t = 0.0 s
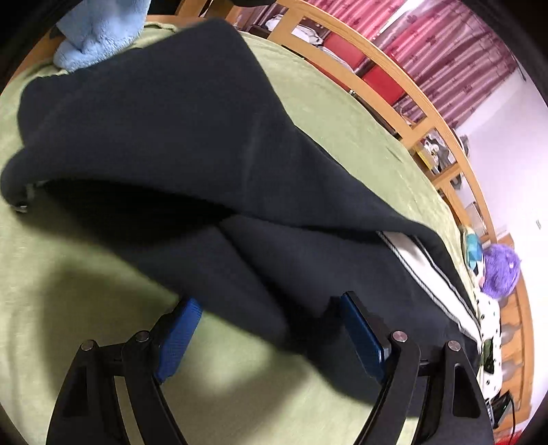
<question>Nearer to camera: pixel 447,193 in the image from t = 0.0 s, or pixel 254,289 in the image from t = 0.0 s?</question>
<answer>pixel 254,289 in the image from t = 0.0 s</answer>
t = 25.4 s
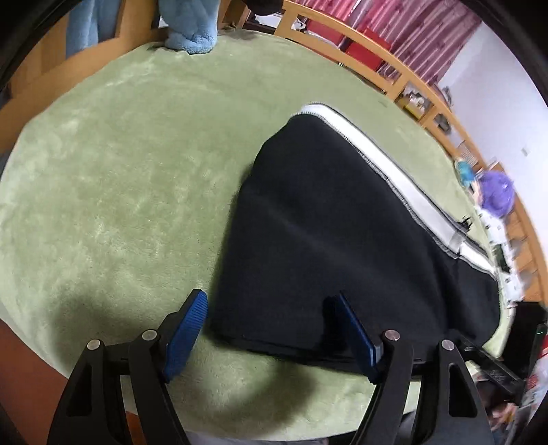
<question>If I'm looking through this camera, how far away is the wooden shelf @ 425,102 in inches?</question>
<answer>52.6</answer>
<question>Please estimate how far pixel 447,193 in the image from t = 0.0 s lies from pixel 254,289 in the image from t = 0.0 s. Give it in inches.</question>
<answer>44.5</answer>
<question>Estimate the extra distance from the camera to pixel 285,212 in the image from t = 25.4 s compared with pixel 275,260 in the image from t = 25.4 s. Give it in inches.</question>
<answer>0.8</answer>
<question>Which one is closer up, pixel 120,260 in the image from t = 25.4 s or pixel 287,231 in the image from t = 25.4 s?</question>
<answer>pixel 120,260 in the image from t = 25.4 s</answer>
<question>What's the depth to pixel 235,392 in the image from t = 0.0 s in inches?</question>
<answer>3.8</answer>
